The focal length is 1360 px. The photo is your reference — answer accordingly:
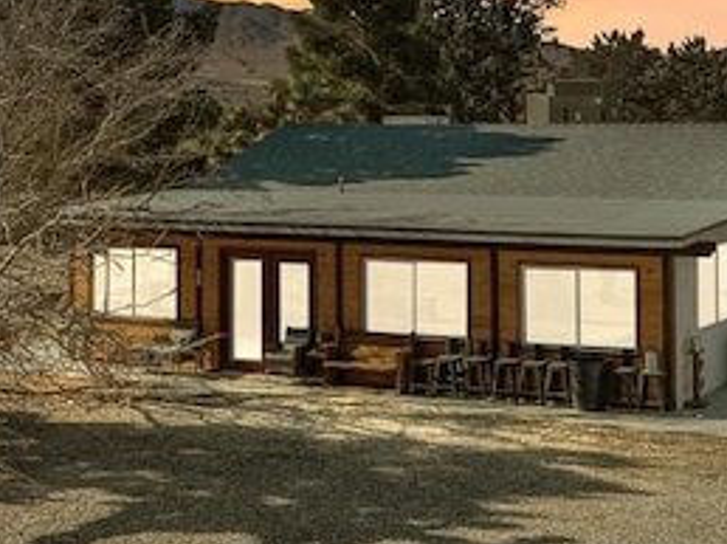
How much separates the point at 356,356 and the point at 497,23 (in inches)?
1622

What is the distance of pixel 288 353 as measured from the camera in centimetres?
2492

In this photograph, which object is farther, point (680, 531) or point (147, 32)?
point (147, 32)

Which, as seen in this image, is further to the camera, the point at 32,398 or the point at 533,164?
the point at 533,164

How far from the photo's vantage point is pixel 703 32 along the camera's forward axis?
64.1 meters

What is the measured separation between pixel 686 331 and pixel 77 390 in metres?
9.92

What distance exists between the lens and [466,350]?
23.3 meters

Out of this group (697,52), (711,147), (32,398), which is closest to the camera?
(32,398)

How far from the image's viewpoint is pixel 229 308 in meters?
25.8

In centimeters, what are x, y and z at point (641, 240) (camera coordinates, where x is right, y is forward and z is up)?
(435, 2118, 49)

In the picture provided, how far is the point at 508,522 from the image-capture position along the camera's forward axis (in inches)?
619

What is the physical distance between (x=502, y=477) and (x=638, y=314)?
5.15 m

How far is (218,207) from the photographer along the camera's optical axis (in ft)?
87.4

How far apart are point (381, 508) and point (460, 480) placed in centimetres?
167

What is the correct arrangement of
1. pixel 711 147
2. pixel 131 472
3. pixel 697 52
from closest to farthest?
pixel 131 472 → pixel 711 147 → pixel 697 52

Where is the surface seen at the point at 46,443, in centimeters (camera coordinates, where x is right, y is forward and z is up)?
(-465, 2035, -252)

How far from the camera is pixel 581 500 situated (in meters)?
16.7

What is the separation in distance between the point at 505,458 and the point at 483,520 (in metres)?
3.09

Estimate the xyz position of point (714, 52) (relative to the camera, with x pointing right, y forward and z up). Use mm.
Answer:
(16785, 64272, 10514)

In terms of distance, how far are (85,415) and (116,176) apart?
15.5 metres

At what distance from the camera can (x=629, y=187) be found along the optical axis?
89.1 feet

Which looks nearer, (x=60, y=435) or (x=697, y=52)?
(x=60, y=435)

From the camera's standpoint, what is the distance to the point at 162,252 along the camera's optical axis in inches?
1052
